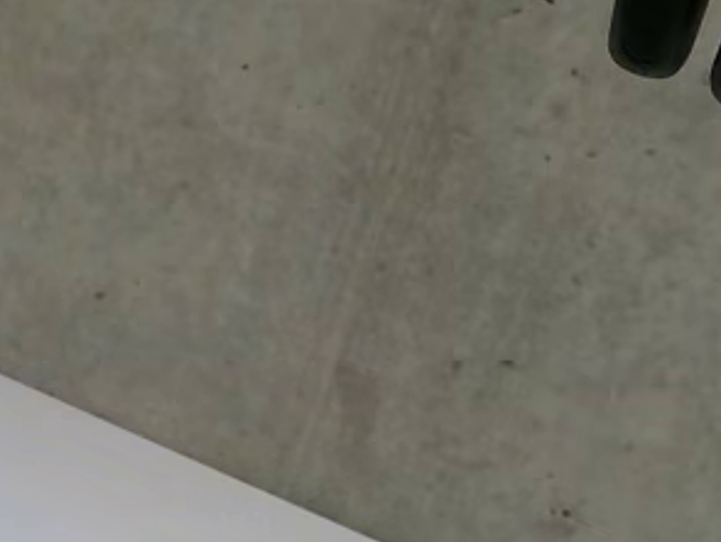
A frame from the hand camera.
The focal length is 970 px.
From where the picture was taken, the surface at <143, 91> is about 0.804 m away.
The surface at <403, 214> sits 0.736 m from the camera.
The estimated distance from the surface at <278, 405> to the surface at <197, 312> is 0.102 m.
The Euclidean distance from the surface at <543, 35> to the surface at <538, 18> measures 0.013 m.
